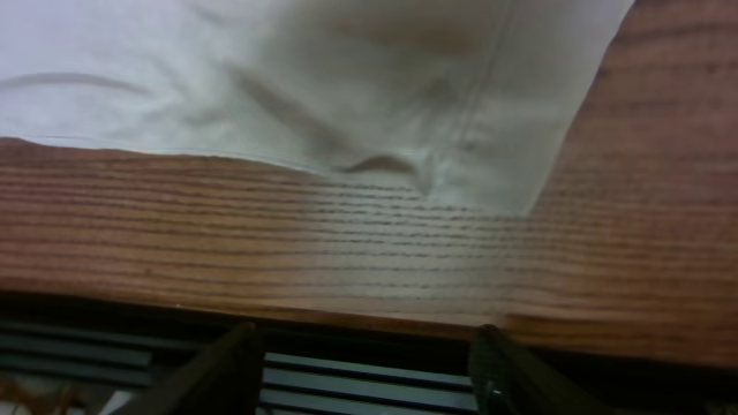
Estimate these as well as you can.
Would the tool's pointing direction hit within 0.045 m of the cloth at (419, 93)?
No.
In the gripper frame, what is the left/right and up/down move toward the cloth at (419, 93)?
Right 0.017 m, up 0.054 m.
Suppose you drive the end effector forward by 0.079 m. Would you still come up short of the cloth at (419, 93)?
No.
